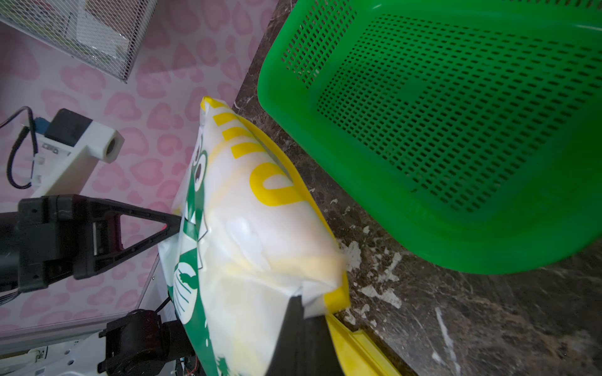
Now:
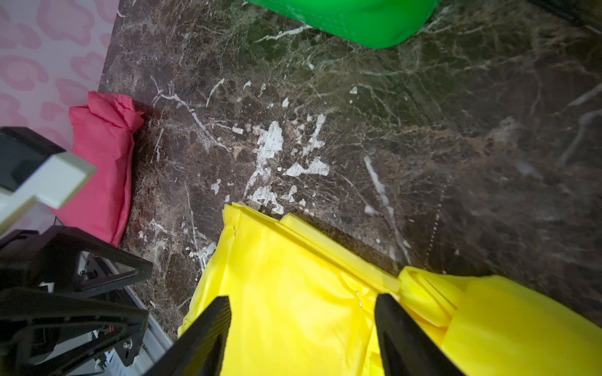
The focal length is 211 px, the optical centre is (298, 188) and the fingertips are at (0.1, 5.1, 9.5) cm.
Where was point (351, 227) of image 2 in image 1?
[418, 366]
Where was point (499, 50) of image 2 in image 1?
[576, 265]
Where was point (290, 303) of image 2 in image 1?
out of view
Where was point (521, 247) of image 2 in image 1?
out of view
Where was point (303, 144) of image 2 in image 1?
[379, 271]
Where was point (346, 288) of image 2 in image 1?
out of view
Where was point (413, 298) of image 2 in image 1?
out of view
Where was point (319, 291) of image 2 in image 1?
out of view
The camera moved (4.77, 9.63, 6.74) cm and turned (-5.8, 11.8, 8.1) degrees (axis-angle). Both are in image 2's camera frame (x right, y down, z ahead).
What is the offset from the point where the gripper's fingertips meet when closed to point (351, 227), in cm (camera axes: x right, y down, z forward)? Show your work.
Match in image 1: (418, 366)
Lens distortion: small, but non-square pixels can throw off triangulation
Estimated depth ~ 18.1 cm
Right of the camera ~ 4.6 cm
Down from the camera ~ 3.2 cm
Offset = (right, down, depth) - fingertips = (4.6, 3.2, 18.1) - (0.1, 5.1, 9.5) = (4.5, -1.9, 8.6) cm
Between the fingers? no
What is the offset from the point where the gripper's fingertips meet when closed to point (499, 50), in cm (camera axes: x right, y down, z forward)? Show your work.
Match in image 1: (576, 265)
Lens distortion: small, but non-square pixels can throw off triangulation
Estimated depth ~ 14.4 cm
Right of the camera ~ 13.8 cm
Down from the camera ~ -8.8 cm
Offset = (right, down, depth) - fingertips = (13.8, -8.8, 14.4) - (0.1, 5.1, 9.5) = (13.7, -13.9, 4.9) cm
Between the fingers? no
